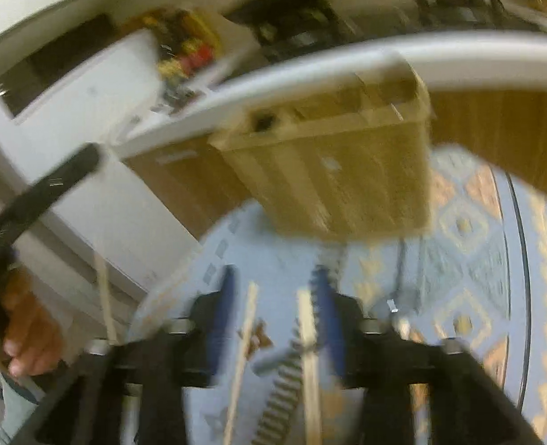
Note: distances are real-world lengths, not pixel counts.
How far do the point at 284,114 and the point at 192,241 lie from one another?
757 millimetres

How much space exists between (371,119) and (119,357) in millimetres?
181

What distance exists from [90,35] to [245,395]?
1334 mm

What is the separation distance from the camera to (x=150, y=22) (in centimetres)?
61.7

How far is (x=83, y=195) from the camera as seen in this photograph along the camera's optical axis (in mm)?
584

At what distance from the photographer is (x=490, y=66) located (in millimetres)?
231

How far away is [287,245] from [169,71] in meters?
0.727

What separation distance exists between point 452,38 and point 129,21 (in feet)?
3.307

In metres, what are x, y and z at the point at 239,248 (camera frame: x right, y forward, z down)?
(-0.044, 0.355, 0.034)

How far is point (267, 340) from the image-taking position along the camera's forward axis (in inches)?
10.03

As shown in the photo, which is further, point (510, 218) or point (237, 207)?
point (237, 207)

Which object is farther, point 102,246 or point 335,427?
point 102,246

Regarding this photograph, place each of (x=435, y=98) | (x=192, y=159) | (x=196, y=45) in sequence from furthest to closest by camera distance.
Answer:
(x=196, y=45) > (x=192, y=159) > (x=435, y=98)

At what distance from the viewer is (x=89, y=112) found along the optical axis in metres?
0.577

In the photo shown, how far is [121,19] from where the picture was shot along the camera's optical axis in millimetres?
838

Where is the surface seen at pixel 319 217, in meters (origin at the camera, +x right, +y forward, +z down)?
(0.046, 0.272, -0.005)

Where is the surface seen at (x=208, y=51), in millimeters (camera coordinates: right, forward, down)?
(-229, 795, -589)

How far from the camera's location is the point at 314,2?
0.454 m

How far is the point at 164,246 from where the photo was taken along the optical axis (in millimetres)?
824

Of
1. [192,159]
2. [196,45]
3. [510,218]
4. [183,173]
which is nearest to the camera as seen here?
[510,218]

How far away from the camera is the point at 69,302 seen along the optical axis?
2.497 feet

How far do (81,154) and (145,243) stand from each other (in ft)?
2.238

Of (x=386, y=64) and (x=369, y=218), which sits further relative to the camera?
(x=386, y=64)
